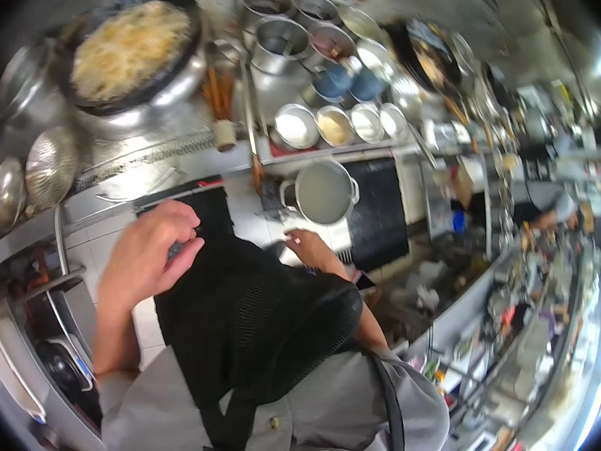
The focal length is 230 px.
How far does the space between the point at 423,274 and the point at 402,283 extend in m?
0.200

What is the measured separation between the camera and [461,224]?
1711 mm

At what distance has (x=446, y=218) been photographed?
1713 mm

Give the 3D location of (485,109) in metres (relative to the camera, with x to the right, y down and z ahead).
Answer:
(1.238, -0.774, 1.020)

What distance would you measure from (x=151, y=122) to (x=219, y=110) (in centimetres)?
25.0

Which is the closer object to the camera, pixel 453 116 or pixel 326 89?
pixel 326 89

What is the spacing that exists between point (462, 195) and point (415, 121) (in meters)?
1.152

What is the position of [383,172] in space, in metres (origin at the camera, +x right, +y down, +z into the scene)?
(0.692, -0.439, 1.808)

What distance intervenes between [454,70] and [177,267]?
1506mm

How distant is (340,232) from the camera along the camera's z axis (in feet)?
5.527

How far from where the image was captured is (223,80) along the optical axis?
1.845 ft

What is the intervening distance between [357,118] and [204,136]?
468 millimetres

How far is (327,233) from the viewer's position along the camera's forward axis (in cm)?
168.6

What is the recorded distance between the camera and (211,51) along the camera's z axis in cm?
51.7

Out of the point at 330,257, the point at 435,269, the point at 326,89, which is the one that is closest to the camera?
the point at 330,257

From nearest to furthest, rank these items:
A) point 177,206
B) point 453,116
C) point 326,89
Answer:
point 177,206, point 326,89, point 453,116

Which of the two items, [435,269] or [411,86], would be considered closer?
[411,86]

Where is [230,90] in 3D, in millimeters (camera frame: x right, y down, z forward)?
(-213, -406, 588)

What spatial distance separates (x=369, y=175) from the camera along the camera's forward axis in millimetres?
1757

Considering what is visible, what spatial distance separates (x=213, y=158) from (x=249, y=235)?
35.32 inches

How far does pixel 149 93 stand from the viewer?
0.481m

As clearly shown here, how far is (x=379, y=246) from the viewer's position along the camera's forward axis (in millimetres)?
1828
